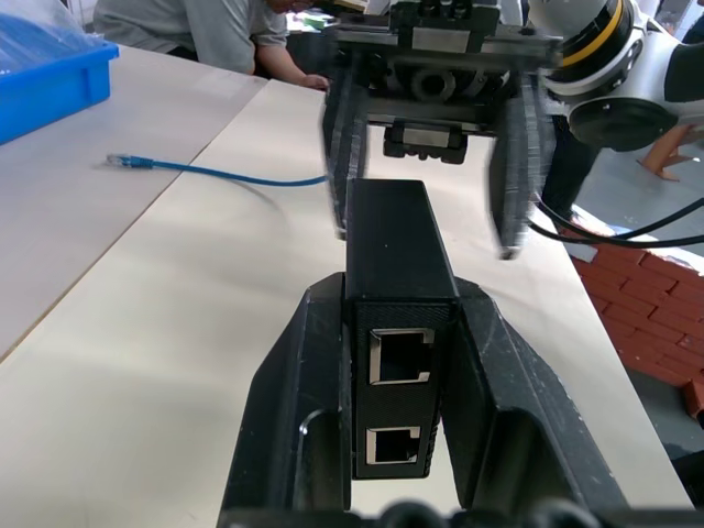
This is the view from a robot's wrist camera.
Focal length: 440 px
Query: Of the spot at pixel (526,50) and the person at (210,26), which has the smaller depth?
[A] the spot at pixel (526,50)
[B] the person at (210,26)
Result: A
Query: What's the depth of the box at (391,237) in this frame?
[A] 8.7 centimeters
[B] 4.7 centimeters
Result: A
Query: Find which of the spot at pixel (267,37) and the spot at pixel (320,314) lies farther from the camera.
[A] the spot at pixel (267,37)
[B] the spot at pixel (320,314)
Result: A
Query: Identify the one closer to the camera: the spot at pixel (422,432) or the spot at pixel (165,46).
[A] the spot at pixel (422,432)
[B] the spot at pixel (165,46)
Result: A
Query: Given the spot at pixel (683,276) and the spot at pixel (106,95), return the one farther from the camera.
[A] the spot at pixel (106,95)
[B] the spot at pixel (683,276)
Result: B
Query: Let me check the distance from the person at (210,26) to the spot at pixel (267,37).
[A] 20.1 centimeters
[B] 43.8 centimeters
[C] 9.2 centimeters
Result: A
